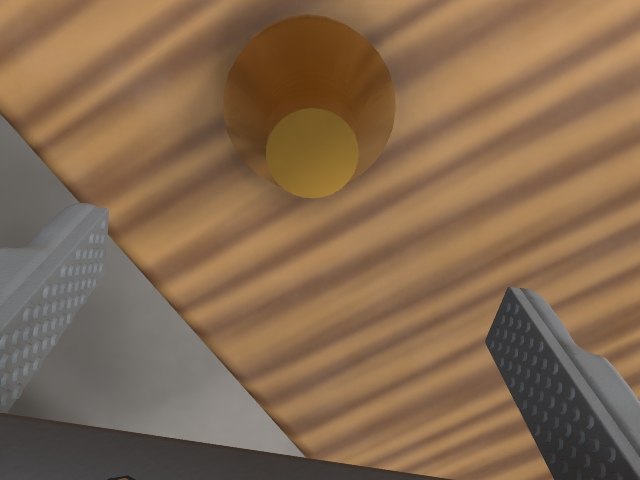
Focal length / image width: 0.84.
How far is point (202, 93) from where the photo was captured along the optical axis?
0.307 m

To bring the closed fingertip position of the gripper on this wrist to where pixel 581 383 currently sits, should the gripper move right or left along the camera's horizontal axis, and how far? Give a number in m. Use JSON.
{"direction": "right", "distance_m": 0.059}

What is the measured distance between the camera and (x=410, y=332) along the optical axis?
38.1 cm

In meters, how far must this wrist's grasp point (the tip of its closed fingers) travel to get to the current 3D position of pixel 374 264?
0.209

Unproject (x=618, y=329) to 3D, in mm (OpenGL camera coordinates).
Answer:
(212, -63, -386)

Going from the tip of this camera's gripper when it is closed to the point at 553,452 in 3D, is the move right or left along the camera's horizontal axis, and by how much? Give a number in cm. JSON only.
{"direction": "right", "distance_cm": 5.4}

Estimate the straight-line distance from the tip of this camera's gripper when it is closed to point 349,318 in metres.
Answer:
0.228

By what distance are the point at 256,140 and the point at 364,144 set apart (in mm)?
50

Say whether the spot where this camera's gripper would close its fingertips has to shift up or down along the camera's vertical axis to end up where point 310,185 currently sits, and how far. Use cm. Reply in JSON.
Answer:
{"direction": "up", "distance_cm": 3.3}

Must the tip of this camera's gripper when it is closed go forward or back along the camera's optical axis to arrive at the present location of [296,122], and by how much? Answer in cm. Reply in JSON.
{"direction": "forward", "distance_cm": 5.3}

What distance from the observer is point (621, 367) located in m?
0.400

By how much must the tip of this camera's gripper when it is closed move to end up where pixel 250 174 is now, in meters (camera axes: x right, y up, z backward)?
(-0.039, 0.051, -0.176)

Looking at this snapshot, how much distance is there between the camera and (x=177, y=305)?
1.207 ft

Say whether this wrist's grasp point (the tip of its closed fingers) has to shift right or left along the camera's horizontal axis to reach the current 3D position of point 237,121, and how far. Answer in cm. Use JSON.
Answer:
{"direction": "left", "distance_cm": 3.7}

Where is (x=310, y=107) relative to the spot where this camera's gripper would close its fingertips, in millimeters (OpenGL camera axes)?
(-1, 61, -52)

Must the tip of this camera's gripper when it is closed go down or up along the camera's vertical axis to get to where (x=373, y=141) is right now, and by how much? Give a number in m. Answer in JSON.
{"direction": "up", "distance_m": 0.059}

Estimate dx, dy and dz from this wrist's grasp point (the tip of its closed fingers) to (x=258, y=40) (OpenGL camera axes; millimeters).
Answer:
(-27, 108, -112)

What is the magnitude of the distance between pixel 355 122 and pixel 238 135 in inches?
2.60

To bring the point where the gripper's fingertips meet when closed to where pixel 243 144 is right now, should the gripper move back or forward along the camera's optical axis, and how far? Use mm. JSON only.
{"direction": "forward", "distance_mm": 119}

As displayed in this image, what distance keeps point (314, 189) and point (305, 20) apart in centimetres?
9.7
